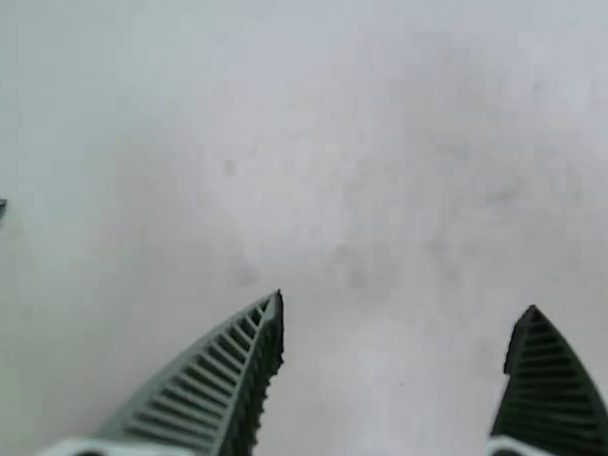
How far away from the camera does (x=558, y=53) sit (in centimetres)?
18.2

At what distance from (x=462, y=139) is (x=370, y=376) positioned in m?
0.095

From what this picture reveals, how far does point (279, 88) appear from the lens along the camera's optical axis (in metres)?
0.191

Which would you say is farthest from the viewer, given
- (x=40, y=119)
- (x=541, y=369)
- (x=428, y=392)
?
(x=40, y=119)

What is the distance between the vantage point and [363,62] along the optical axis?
190 millimetres

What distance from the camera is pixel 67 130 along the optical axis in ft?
0.639

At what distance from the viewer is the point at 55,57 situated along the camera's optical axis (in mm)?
205

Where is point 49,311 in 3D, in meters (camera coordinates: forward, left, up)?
(0.174, 0.097, -0.032)

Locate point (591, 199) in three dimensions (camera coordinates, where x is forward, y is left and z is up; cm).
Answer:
(16.7, -10.4, 1.0)

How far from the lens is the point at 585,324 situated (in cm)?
15.6

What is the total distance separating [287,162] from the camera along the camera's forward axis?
0.597 feet

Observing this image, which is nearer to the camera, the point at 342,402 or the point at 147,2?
the point at 342,402

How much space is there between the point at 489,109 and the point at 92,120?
0.537 ft

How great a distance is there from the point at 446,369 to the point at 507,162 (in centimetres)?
8.0

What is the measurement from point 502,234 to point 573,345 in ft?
0.139

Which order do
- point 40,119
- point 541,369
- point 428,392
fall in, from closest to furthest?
1. point 541,369
2. point 428,392
3. point 40,119

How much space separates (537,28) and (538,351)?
0.143 meters

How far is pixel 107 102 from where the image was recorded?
196 millimetres

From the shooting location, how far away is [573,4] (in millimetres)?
187

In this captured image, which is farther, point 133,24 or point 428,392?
point 133,24

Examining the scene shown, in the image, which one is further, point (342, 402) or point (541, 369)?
point (342, 402)

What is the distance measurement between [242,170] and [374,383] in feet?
0.307

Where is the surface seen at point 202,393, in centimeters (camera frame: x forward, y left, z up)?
(9.0, 2.0, -3.2)
